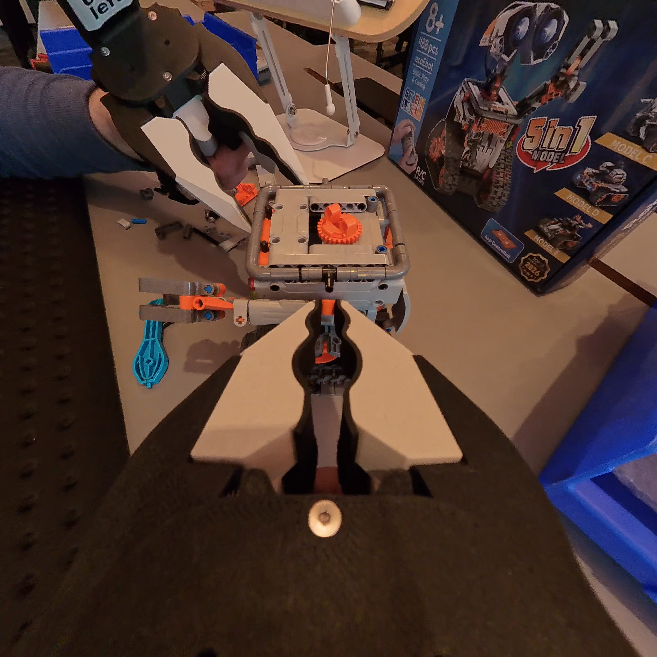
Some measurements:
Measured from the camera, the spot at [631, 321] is 28.2 cm away.
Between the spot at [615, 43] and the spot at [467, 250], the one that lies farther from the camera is the spot at [467, 250].
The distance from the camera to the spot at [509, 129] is 26.8 cm.
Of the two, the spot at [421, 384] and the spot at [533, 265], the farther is the spot at [533, 265].
